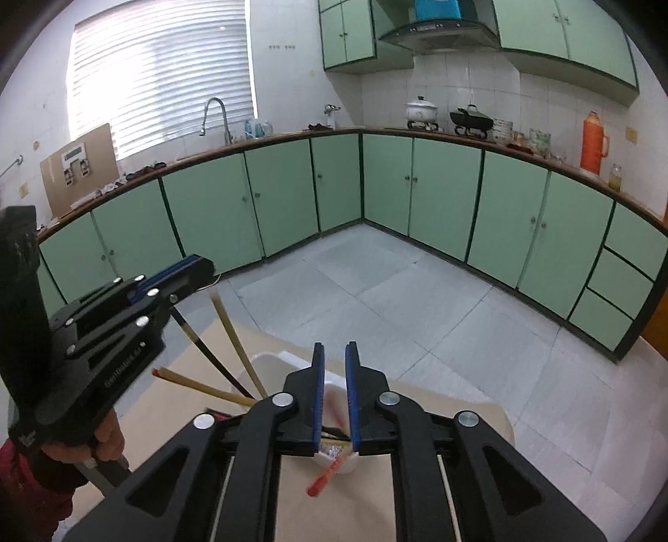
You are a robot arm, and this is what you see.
[request] How far from the camera would you say the spot at pixel (386,186) is? Use a full sentence.
[reply] The distance from the camera to the spot at pixel (386,186) is 1.67 m.
[request] From the camera, how far is the spot at pixel (216,259)? Use a full sentence.
[reply] The spot at pixel (216,259) lies at roughly 1.40 m from the camera.
[request] If you stretched a string from the spot at pixel (309,74) straight to the spot at pixel (216,259), how long would it be? Use a full sentence.
[reply] In the real scene, the spot at pixel (309,74) and the spot at pixel (216,259) are separated by 1.69 m, point to point.
[request] How much more remote from the camera is the spot at pixel (374,124) than the spot at pixel (504,264)? Use a full sentence.
[reply] The spot at pixel (374,124) is more remote from the camera than the spot at pixel (504,264) by 0.89 m.
[request] Which lies at the greater depth: the spot at pixel (497,297) or the spot at pixel (260,267)? Use a full sentence.
[reply] Looking at the spot at pixel (497,297) and the spot at pixel (260,267), the one further back is the spot at pixel (260,267).
[request] How far back from the lens is the spot at pixel (309,74)? Use a full sentence.
[reply] Relative to the camera, the spot at pixel (309,74) sits at a depth of 1.60 m.
[request] how far is the spot at pixel (497,297) from the spot at pixel (504,264) in real life
Use a full sentence.
[reply] In the real scene, the spot at pixel (504,264) and the spot at pixel (497,297) are separated by 0.19 m, point to point.
